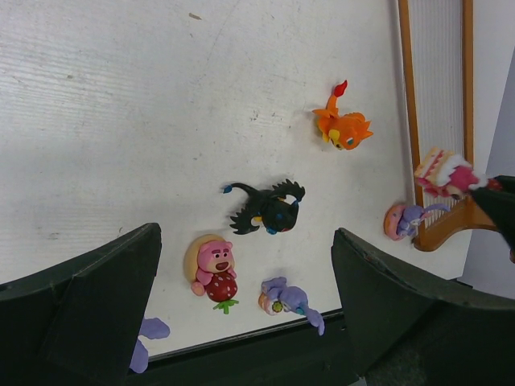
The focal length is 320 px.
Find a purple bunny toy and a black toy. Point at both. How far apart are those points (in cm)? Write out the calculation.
Purple bunny toy: at (292, 297), depth ≈ 36.8 cm
Black toy: at (267, 207), depth ≈ 33.6 cm
Difference in the image plane ≈ 11.0 cm
Depth difference = 36.8 − 33.6 = 3.2 cm
Distance = √(difference in the image plane² + depth difference²) = √(11.0² + 3.2²) = 11.5 cm
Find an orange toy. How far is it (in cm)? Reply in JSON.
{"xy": [346, 130], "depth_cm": 35.6}
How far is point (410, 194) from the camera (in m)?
0.547
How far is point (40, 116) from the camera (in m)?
0.242
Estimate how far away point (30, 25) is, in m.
0.229
